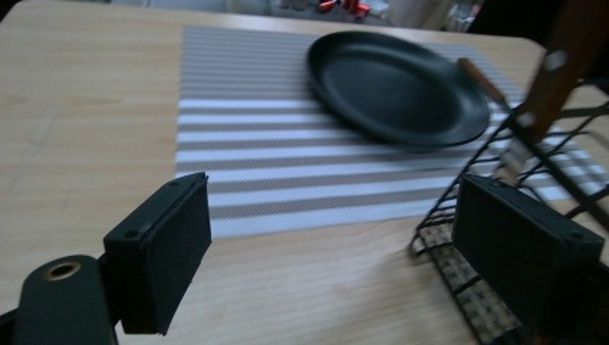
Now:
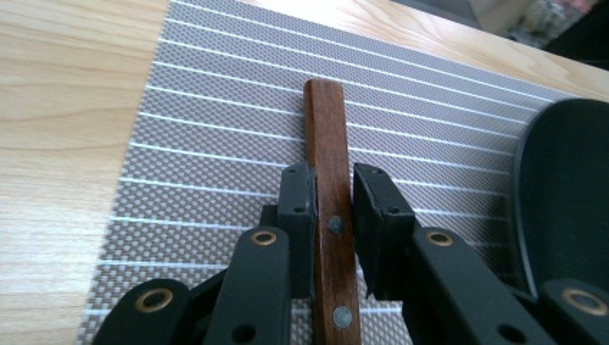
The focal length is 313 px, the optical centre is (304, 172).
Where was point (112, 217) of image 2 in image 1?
[181, 78]
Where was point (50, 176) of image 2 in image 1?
[162, 71]
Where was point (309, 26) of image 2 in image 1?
[238, 30]
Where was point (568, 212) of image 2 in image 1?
[350, 67]
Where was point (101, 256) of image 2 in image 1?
[181, 84]
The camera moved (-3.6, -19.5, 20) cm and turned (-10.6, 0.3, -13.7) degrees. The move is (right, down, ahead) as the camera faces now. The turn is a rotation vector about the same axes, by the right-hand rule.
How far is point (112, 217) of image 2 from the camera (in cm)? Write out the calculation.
Same point in image 1: (181, 78)
Lens distortion: small
Without the rotation = (181, 78) rotated by (10.6, -0.3, 13.7) degrees = (204, -20)
Shift in y = -20 − 217 = -237 px
Pixels from centre = -20 − 172 = -192 px
Depth = (focal length × move down − pixels from centre × move ahead) / shift = (313 × (-19.5) − (-192) × 20) / (-237) = (-6103.5 − (-3840)) / (-237) = -2263.5 / (-237) = 9.6 cm
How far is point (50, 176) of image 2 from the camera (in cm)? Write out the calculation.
Same point in image 1: (162, 71)
Lens distortion: small
Without the rotation = (162, 71) rotated by (10.6, -0.3, 13.7) degrees = (185, -33)
Shift in y = -33 − 176 = -209 px
Pixels from centre = -33 − 172 = -205 px
Depth = (focal length × move down − pixels from centre × move ahead) / shift = (313 × (-19.5) − (-205) × 20) / (-209) = (-6103.5 − (-4100)) / (-209) = -2003.5 / (-209) = 9.6 cm
